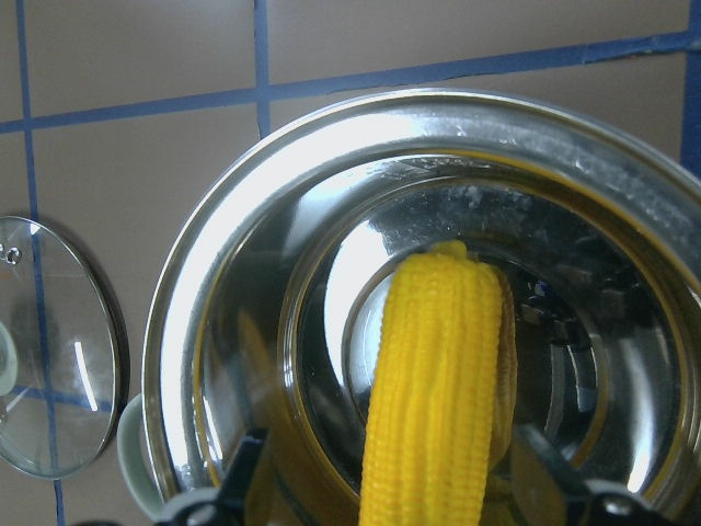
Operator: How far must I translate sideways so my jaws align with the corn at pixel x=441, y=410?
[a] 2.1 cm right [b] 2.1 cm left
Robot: [a] 2.1 cm right
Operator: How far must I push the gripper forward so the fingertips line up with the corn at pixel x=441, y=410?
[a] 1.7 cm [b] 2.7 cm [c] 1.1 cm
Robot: [b] 2.7 cm
